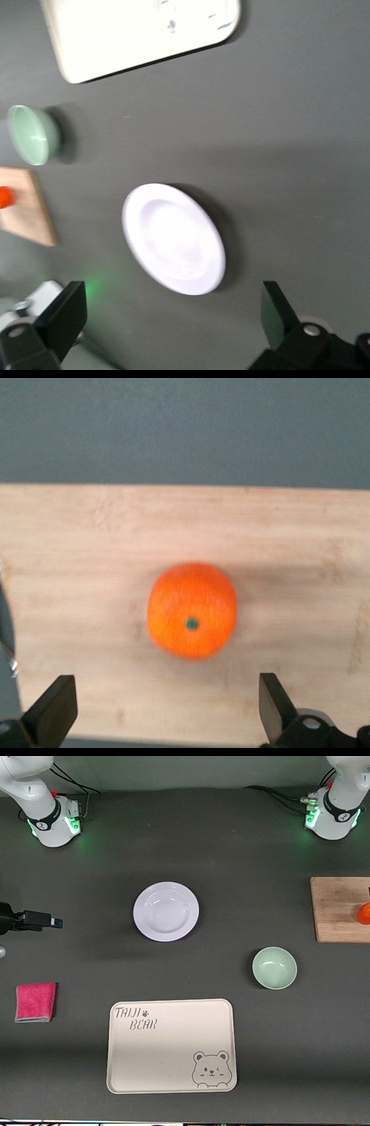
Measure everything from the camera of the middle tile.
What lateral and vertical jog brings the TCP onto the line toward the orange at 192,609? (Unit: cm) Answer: Right 1.3 cm, up 3.6 cm.
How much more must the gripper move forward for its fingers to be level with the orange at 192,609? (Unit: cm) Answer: 4.4 cm.
